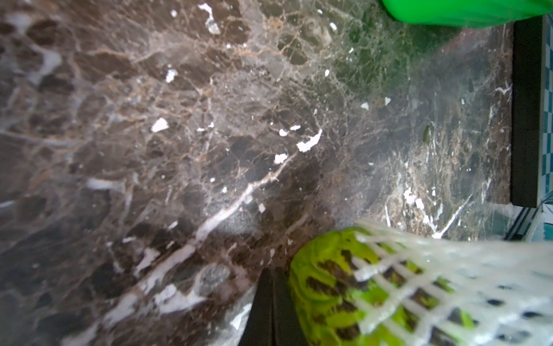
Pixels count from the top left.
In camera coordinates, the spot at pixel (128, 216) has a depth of 8 centimeters.
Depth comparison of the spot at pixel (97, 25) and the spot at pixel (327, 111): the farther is the spot at pixel (327, 111).
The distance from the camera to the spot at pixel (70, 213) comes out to 7 centimeters.
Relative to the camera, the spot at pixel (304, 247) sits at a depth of 11 centimeters.
